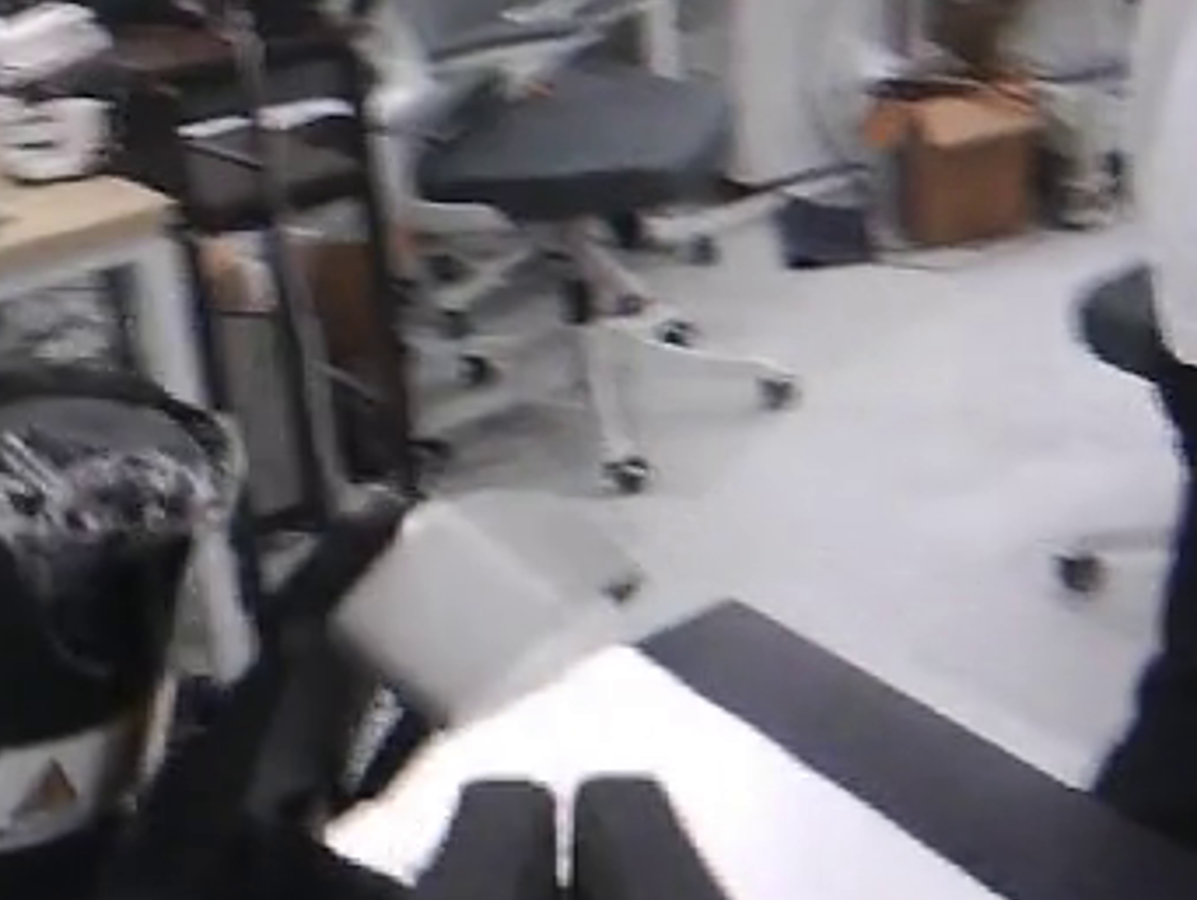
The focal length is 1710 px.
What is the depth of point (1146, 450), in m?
2.483
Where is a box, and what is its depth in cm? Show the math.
Location: (964, 145)
Edges: (948, 94), (972, 243)
Apparent size = √((972 - 948)² + (243 - 94)²) = 151 px
Real size ≈ 28.4 cm
Distance = focal length × real size / apparent size = 1710 × 28.4 / 151 = 321.6 cm
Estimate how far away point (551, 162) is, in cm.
250.6
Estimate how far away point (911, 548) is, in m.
2.313
